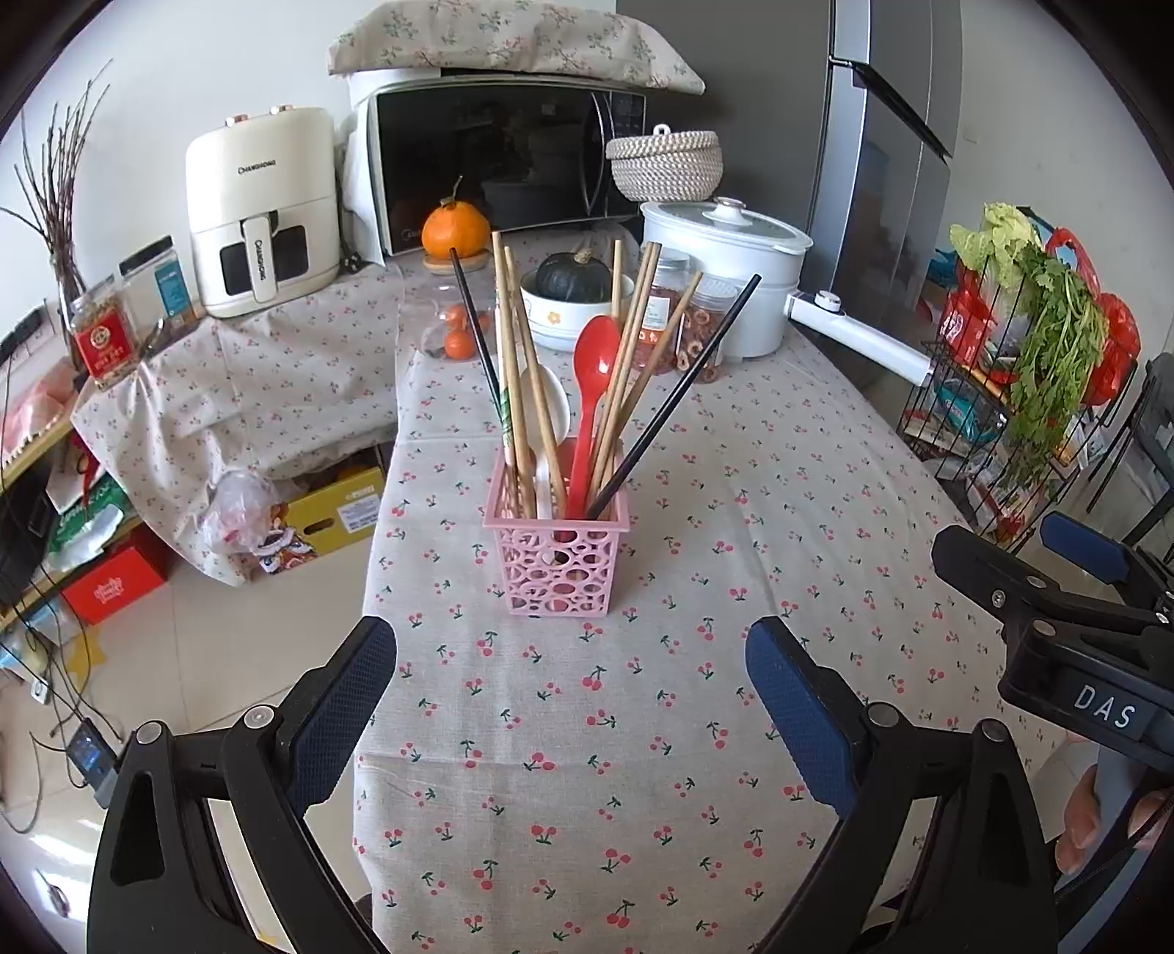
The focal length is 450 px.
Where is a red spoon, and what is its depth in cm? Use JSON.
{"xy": [592, 401], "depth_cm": 25.8}
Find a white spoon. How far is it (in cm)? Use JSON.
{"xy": [557, 406], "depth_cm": 27.3}
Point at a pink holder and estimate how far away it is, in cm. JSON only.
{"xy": [555, 560], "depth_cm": 26.4}
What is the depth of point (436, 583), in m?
0.321
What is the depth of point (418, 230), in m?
0.517
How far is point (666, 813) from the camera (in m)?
0.209
